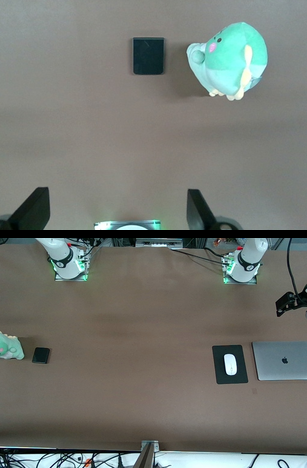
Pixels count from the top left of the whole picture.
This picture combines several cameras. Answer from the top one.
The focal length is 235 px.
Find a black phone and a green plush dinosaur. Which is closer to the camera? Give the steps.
Black phone: at (147, 55), depth ~ 55.1 cm
Green plush dinosaur: at (231, 60), depth ~ 38.9 cm
Comparison: 38.9 < 55.1
Answer: green plush dinosaur
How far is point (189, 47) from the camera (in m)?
0.542
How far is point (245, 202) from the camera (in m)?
0.676
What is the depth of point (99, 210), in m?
0.687
